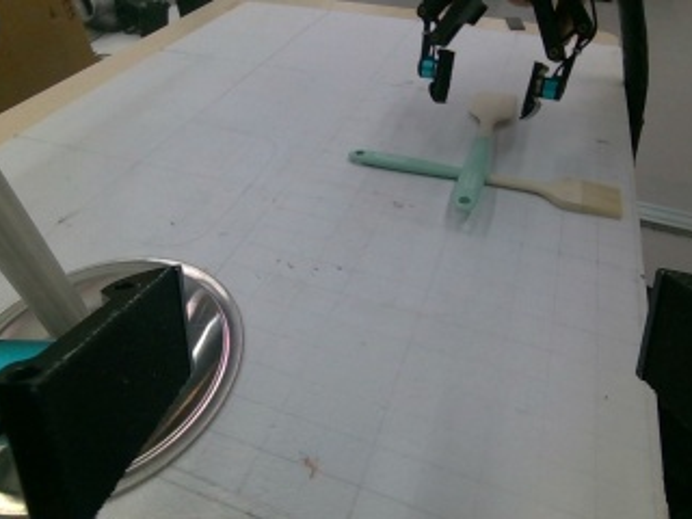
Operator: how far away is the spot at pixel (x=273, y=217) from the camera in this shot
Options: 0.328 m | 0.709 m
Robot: 0.328 m
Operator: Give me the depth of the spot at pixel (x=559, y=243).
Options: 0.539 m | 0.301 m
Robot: 0.301 m
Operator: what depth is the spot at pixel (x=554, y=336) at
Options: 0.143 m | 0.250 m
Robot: 0.250 m
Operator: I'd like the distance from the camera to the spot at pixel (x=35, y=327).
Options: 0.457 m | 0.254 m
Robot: 0.254 m
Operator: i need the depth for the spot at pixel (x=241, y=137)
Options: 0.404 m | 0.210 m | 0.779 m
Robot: 0.404 m
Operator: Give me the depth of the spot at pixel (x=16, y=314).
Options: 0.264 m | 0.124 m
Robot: 0.264 m
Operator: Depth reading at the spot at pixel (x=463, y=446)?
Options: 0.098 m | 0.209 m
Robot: 0.209 m
